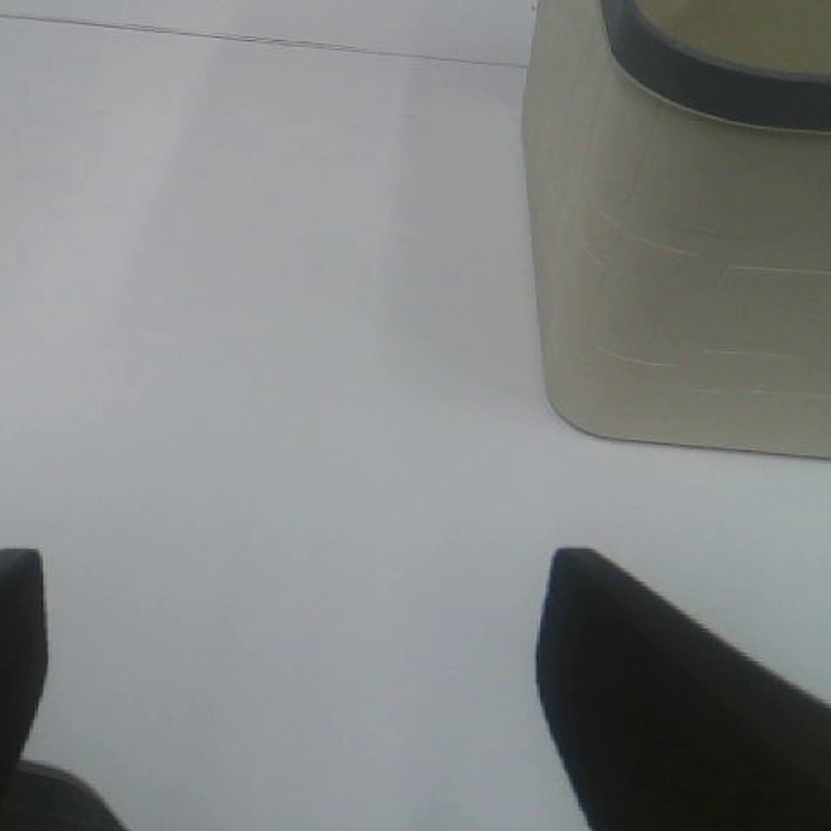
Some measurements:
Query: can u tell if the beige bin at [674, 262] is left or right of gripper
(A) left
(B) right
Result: B
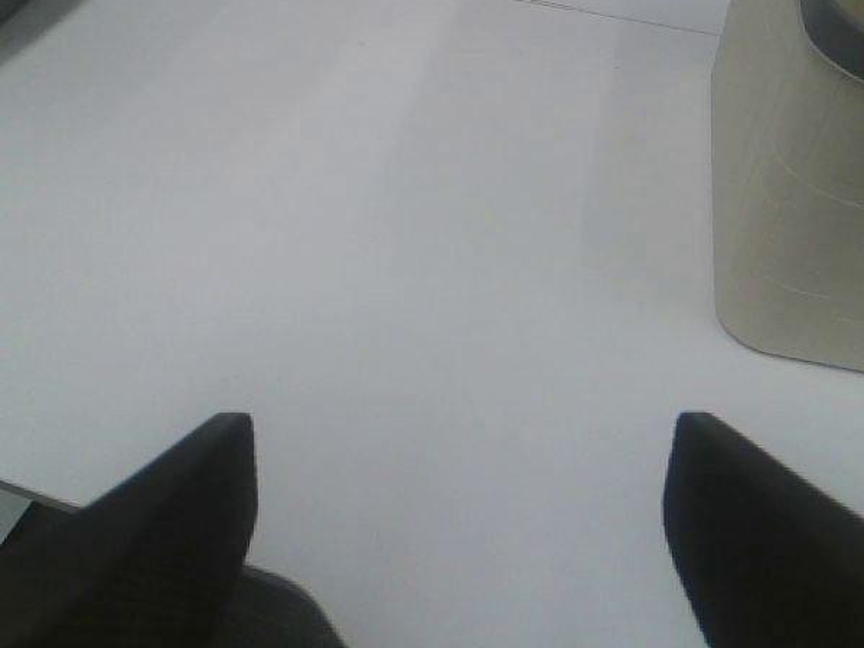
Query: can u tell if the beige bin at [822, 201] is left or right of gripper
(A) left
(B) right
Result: B
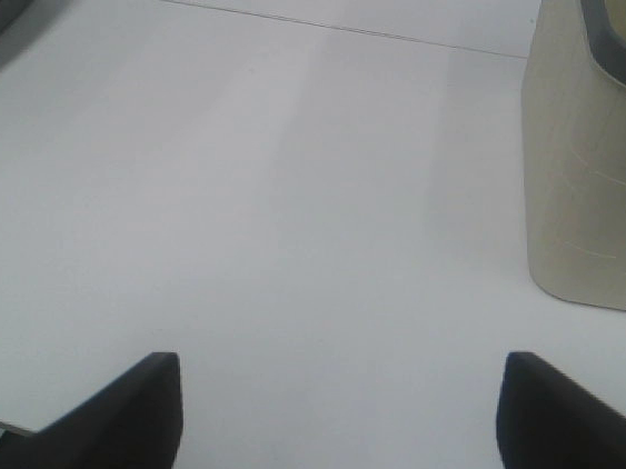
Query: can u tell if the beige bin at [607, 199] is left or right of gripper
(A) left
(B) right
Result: B
